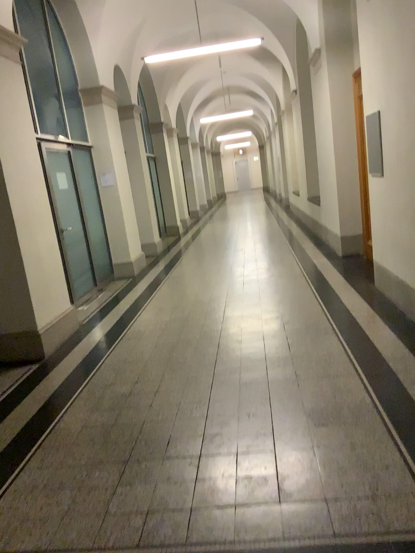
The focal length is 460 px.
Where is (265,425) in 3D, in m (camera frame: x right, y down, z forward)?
(0.34, 0.90, 2.67)

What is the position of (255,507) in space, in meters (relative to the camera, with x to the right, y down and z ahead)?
(0.21, 1.05, 2.03)

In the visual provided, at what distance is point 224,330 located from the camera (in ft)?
14.5

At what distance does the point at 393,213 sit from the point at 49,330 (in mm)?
3515

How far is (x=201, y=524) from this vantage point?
1.97 metres

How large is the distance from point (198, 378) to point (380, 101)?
2840 millimetres

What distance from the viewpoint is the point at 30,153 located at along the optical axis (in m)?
4.40

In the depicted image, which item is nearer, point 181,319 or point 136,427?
point 136,427

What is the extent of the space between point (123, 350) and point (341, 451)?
2406mm

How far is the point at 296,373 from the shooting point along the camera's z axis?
3.29 metres

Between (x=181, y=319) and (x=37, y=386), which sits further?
(x=181, y=319)

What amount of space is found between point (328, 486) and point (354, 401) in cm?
80

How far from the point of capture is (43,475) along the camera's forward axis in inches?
97.6

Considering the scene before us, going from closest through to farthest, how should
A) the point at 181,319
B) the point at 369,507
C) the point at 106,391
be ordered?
the point at 369,507, the point at 106,391, the point at 181,319

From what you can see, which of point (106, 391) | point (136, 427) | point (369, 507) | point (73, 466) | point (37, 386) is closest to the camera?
point (369, 507)

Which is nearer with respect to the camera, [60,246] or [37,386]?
[37,386]

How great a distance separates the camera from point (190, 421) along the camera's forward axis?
283 cm

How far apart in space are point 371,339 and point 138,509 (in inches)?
91.9

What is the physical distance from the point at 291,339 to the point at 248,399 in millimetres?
1086

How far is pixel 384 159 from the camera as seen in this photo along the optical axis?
4.24 m

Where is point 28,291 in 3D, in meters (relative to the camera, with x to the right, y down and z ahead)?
(-1.68, 0.20, 4.32)

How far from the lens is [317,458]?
7.59ft

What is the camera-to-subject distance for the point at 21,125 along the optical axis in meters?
4.32
